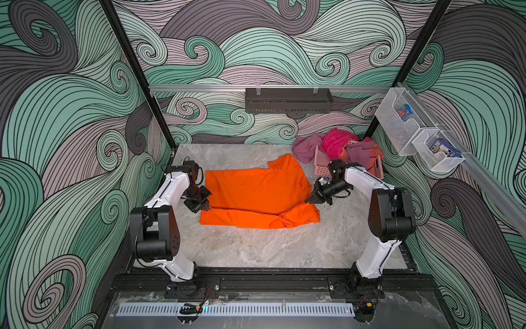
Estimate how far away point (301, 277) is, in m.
0.786
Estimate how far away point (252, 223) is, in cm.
86.7
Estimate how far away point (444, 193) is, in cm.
72.7
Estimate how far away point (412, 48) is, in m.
0.837
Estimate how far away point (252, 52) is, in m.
0.867
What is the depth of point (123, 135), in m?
0.824
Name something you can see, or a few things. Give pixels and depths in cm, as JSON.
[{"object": "red blue small item", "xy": [406, 110], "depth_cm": 84.2}, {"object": "blue white small box", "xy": [440, 145], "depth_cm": 67.9}, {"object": "black base mounting rail", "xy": [310, 283], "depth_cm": 77.2}]
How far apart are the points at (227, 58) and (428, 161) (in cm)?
87.8
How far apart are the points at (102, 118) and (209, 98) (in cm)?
47.9
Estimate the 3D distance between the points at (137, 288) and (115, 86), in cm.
78.7
